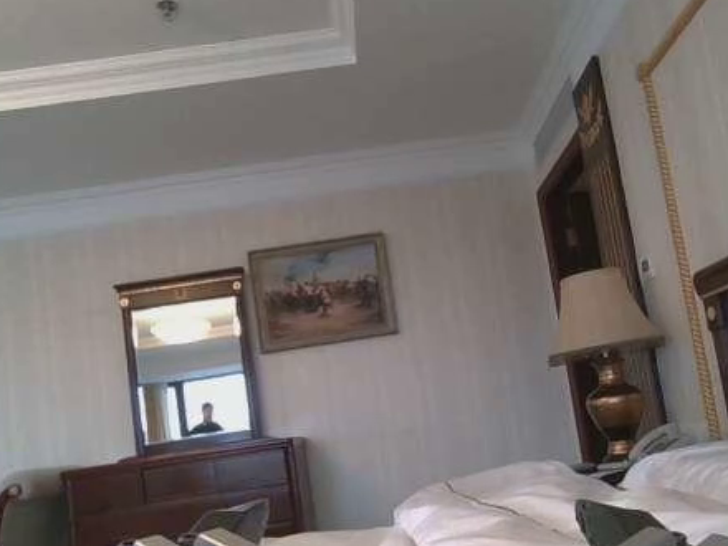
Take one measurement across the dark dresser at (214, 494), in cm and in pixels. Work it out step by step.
Physical size ≈ 115.5 cm
Edges: (70, 513), (306, 482)
Size in the image = √((306 − 70)² + (513 − 482)²) = 238 px
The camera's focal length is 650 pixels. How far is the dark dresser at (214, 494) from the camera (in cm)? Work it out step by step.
Distance from the camera = focal length × physical size / size in the image = 650 × 115.5 / 238 = 315.4 cm
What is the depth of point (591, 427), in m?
3.518
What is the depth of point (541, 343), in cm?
372.2
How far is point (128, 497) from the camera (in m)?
3.133
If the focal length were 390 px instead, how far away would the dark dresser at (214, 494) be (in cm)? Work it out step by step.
Distance from the camera = focal length × physical size / size in the image = 390 × 115.5 / 238 = 189.3 cm
